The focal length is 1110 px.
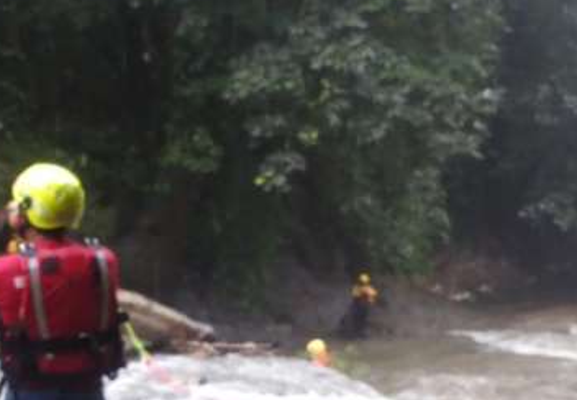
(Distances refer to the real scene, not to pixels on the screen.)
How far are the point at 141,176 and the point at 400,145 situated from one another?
4103 mm

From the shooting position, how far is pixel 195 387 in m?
9.23

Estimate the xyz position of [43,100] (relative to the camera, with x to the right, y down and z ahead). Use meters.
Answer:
(-3.83, -1.54, 17.54)

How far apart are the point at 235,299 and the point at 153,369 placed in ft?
27.2

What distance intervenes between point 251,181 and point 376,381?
401 centimetres

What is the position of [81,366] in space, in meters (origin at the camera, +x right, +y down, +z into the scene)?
(-0.70, 0.56, 3.70)

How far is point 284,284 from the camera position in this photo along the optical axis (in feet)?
64.1

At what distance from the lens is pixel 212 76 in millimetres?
16739

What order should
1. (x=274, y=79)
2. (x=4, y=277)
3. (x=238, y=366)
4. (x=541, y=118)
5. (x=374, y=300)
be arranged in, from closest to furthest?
1. (x=4, y=277)
2. (x=238, y=366)
3. (x=274, y=79)
4. (x=374, y=300)
5. (x=541, y=118)

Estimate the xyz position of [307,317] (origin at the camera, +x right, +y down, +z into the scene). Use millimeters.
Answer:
(331, 2055, 19322)

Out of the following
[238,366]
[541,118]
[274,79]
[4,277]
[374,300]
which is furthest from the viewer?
[541,118]

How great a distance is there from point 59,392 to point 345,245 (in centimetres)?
1696

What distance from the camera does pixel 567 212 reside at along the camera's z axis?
24.3 meters

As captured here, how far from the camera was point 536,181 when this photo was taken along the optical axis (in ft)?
82.8

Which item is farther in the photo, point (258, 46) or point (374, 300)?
point (374, 300)

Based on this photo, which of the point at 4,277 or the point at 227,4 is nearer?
the point at 4,277

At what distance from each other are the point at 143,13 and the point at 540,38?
1042 cm

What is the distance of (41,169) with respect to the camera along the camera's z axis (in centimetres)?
383

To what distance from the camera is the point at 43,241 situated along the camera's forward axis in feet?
12.4

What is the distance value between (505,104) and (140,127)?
32.3 feet

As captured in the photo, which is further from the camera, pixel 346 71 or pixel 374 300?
pixel 374 300

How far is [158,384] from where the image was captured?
910cm

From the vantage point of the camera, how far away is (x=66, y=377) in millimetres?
3680
